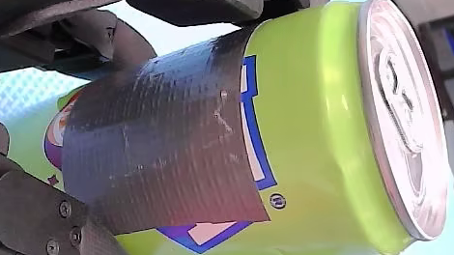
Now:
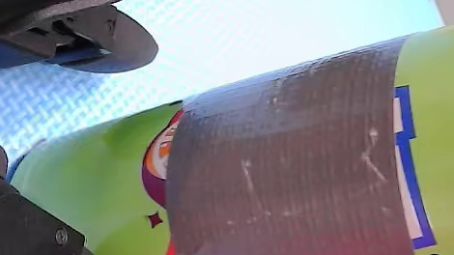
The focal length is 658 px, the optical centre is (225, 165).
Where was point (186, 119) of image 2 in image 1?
[82, 97]
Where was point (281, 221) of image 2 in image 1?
[152, 173]
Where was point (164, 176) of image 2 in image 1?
[61, 143]
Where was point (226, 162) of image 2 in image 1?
[109, 127]
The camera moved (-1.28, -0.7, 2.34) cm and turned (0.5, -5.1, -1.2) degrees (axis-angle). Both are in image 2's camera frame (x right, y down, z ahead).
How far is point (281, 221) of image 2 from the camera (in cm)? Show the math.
In image 1: (152, 173)
Lens distortion: small
Corrected for the turn = (152, 173) rotated by (-0.5, 5.1, 1.2) degrees = (211, 178)
Shift in x = 211 − 281 = -70 px
Pixels from centre = 211 − 225 = -14 px
Depth = (focal length × move right − pixels from centre × move ahead) / shift = (658 × (-1.28) − (-14) × 2.34) / (-70) = (-842.24 − (-32.76)) / (-70) = -809.48 / (-70) = 11.6 cm
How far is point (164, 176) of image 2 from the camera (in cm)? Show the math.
In image 1: (61, 143)
Lens distortion: too large to triangulate
Estimated depth ≈ 13.0 cm
